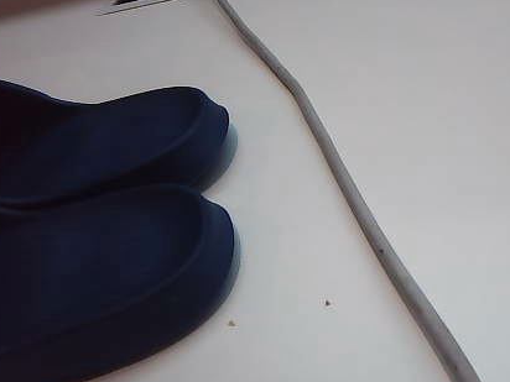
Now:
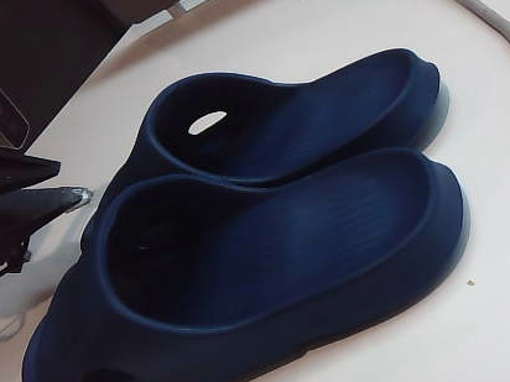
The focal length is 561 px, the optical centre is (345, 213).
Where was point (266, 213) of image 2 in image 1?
[23, 238]
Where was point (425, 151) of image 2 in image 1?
[206, 191]
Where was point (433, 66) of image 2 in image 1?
[223, 109]
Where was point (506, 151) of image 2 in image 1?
[281, 200]
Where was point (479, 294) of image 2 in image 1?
[239, 335]
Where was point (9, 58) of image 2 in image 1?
out of view
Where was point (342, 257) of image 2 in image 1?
[102, 292]
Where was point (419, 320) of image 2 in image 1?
[176, 359]
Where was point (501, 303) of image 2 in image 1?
[257, 342]
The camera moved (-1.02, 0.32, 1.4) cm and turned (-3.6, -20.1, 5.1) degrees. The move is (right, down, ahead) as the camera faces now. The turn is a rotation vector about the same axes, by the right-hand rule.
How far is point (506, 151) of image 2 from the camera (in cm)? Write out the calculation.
In image 1: (281, 200)
Lens distortion: small
Corrected for the turn = (281, 200) rotated by (3.6, 20.1, -5.1) degrees = (478, 161)
Shift in x = 478 - 506 = -28 px
Pixels from centre = 478 - 345 = 133 px
Depth = (focal length · move right - pixels from centre · move ahead) / shift = (561 · (-1.02) - 133 · 1.4) / (-28) = (-572.22 - 186.2) / (-28) = -758.42 / (-28) = 27.1 cm
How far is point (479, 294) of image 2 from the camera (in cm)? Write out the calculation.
In image 1: (239, 335)
Lens distortion: small
Corrected for the turn = (239, 335) rotated by (3.6, 20.1, -5.1) degrees = (447, 298)
Shift in x = 447 - 479 = -32 px
Pixels from centre = 447 - 345 = 102 px
Depth = (focal length · move right - pixels from centre · move ahead) / shift = (561 · (-1.02) - 102 · 1.4) / (-32) = (-572.22 - 142.8) / (-32) = -715.02 / (-32) = 22.3 cm
